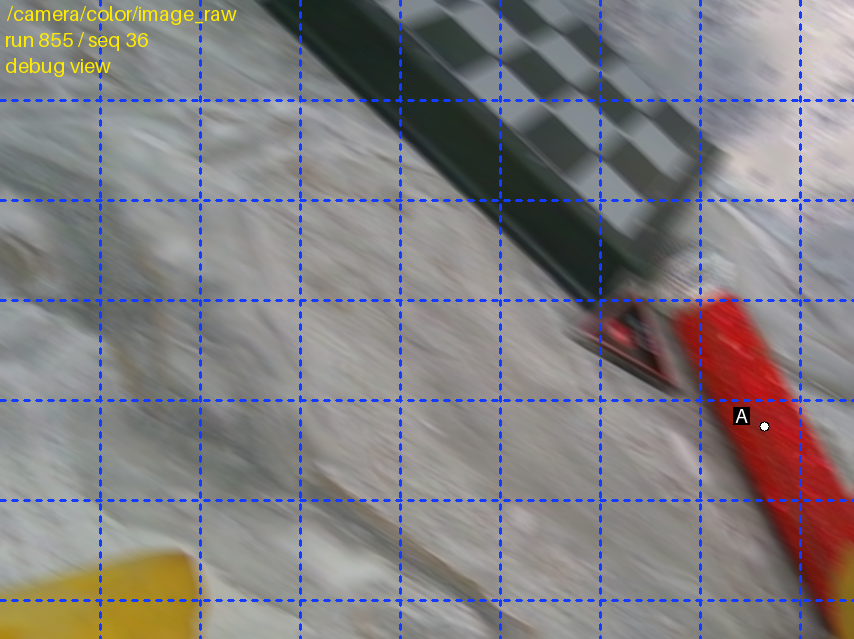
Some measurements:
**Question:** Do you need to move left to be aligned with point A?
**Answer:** no

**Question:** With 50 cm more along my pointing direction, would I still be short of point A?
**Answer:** no

